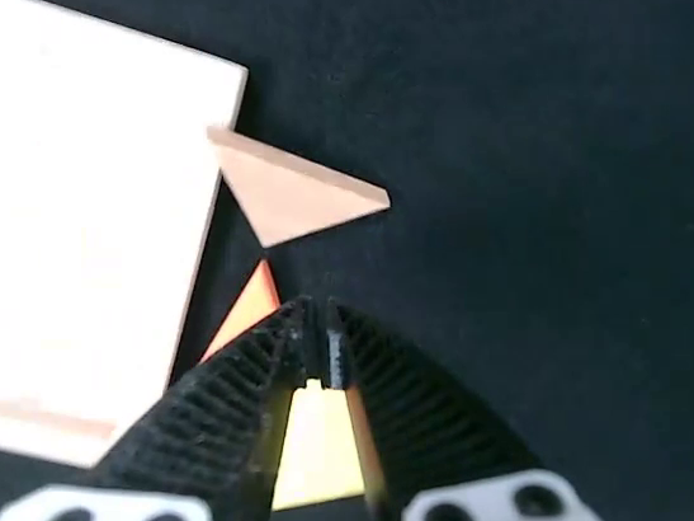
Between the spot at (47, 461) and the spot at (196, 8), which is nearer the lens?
the spot at (196, 8)

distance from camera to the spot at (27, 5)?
132 millimetres

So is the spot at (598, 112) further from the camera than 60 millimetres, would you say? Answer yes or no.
yes

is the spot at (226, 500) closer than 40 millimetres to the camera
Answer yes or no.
no

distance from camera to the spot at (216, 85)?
137 millimetres

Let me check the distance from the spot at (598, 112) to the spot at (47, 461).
182 millimetres

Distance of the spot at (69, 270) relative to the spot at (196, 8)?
75 millimetres

